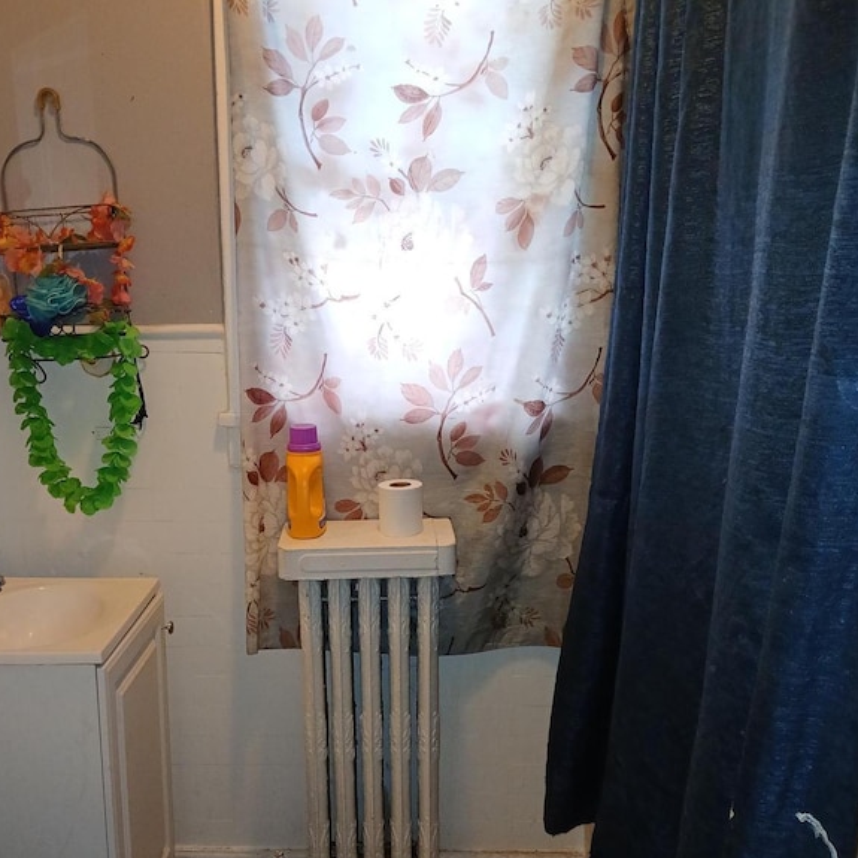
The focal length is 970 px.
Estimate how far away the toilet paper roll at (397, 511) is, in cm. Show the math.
Opposite edges: (400, 478), (400, 537)
Actual size ~ 11.8 cm
Apparent size = 537 - 478 = 59 px
Depth = focal length * actual size / apparent size = 970 * 11.8 / 59 = 194.0 cm
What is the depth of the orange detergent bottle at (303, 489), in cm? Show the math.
Opposite edges: (303, 424), (307, 539)
Actual size ~ 23.4 cm
Apparent size = sqrt((307 - 303)**2 + (539 - 424)**2) = 115 px
Depth = focal length * actual size / apparent size = 970 * 23.4 / 115 = 197.4 cm
